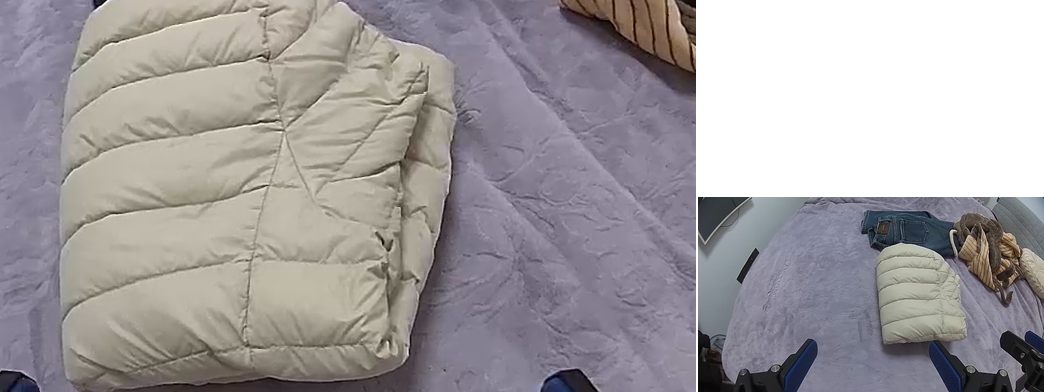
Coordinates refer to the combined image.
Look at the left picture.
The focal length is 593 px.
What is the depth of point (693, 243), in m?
0.365
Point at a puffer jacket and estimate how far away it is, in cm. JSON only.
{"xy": [237, 179], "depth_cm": 33.0}
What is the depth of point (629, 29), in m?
0.423
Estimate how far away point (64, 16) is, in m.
0.563
